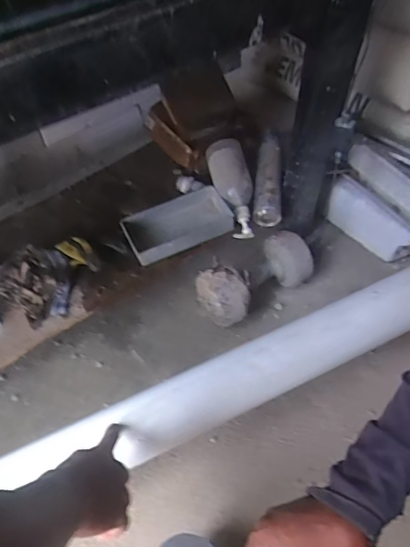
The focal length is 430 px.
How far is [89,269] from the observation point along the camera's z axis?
0.80 m

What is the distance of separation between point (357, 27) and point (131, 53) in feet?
1.20

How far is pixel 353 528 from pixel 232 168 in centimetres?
66.0

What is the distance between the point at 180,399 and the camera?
57.1 centimetres

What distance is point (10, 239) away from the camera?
91.7 centimetres

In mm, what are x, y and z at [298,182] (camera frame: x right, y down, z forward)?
(175, -171, 828)

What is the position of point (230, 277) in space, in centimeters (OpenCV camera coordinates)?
(4.6, 0.8, 78.4)

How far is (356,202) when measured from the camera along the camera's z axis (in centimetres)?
92.0

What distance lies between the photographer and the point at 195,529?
625 millimetres

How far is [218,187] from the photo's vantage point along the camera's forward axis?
2.840ft

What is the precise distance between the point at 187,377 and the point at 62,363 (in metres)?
0.33

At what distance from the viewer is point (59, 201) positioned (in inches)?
37.36

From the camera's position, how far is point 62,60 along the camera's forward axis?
42.8cm

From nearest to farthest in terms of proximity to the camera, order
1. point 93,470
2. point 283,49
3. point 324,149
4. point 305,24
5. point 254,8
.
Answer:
point 93,470 → point 254,8 → point 305,24 → point 324,149 → point 283,49

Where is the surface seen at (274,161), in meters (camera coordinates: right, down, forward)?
(0.140, -0.226, 0.884)

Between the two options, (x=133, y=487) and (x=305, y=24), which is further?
(x=133, y=487)

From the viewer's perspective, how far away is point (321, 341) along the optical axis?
0.64 metres

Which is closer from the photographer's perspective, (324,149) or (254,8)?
(254,8)

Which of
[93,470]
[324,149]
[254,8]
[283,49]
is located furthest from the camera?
[283,49]

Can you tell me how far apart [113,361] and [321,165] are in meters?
0.55

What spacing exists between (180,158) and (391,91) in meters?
0.43

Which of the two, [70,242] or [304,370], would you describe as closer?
[304,370]

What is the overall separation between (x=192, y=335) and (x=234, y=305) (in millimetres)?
124
